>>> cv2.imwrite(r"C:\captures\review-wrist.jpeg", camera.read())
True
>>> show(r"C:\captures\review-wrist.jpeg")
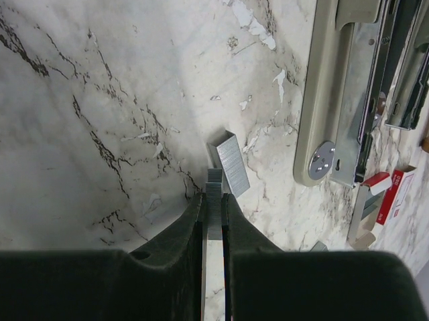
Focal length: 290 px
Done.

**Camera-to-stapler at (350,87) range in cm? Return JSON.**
{"value_cm": 15.9}

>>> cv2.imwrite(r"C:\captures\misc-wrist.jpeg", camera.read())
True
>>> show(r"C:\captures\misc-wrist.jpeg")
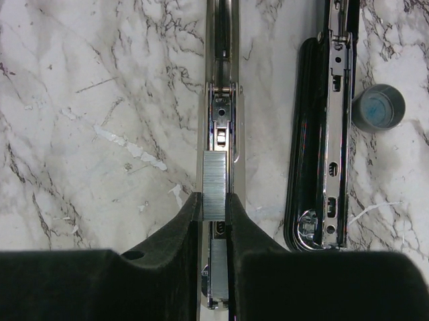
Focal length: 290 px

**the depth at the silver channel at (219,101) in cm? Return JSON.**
{"value_cm": 18.5}

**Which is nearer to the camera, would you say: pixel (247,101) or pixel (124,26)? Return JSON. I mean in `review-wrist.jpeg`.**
{"value": "pixel (124,26)"}

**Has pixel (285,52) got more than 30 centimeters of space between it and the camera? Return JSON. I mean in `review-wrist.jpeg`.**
{"value": false}

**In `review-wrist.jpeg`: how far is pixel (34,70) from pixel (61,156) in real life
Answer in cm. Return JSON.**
{"value_cm": 3.0}

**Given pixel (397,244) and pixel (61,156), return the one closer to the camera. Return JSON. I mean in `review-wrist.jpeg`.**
{"value": "pixel (61,156)"}

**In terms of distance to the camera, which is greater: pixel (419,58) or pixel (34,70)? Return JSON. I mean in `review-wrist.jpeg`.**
{"value": "pixel (419,58)"}

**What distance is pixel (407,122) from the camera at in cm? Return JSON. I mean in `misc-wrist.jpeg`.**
{"value_cm": 20.6}

